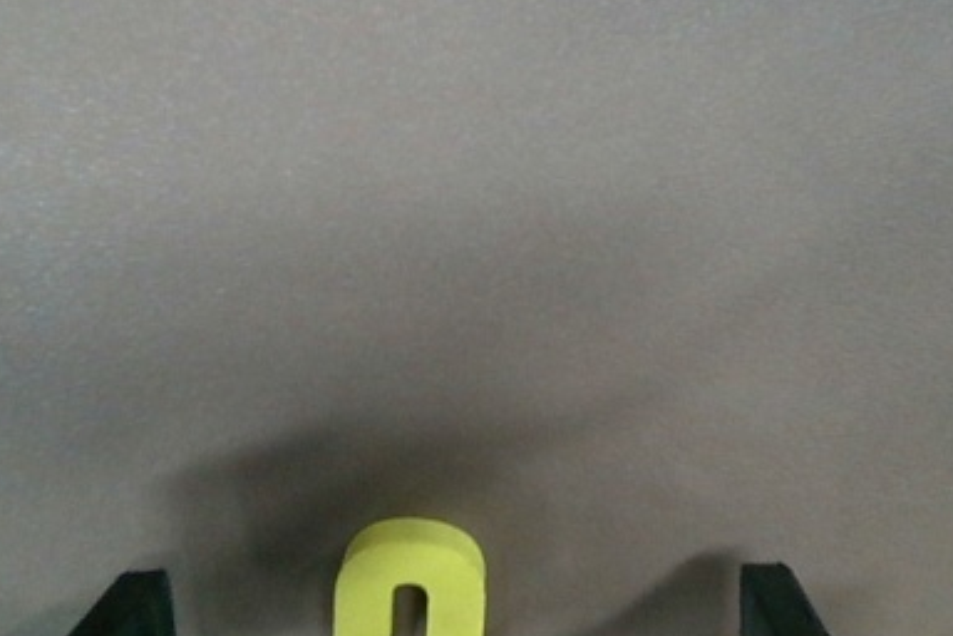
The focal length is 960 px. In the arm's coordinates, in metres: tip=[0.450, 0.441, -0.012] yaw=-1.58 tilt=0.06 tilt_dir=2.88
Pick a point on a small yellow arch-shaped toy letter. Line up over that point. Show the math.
Small yellow arch-shaped toy letter: pixel (393, 555)
Spot straight below the gripper: (458, 579)
Offset right in the image ≈ -0.008 m
Offset up in the image ≈ 0.014 m
Image right, in the arm's axes = (cos(yaw), sin(yaw)) = (cos(-1.58), sin(-1.58)) = (-0.009, -1.000)
Image up, in the arm's axes = (-sin(yaw), cos(yaw)) = (1.000, -0.009)
Move = offset right × image right + offset up × image up = -0.008 × (-0.009, -1.000) + 0.014 × (1.000, -0.009) = (0.014, 0.008) m
New position = tip + move = (0.450, 0.441) + (0.014, 0.008) = (0.464, 0.449) m
Length of the move = √(0.014² + 0.008²) = 0.016 m
Lined up before the move (within 0.02 m)? 0.016 < 0.02, so yes
